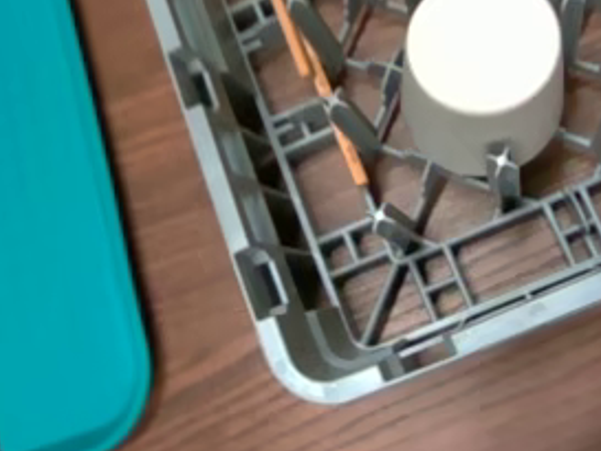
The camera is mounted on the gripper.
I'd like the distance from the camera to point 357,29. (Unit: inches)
15.5in.
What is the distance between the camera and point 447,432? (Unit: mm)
358mm.
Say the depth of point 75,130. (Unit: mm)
440mm.
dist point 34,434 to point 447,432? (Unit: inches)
9.2in.
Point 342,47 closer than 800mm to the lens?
Yes.
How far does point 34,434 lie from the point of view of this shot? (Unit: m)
0.421m.
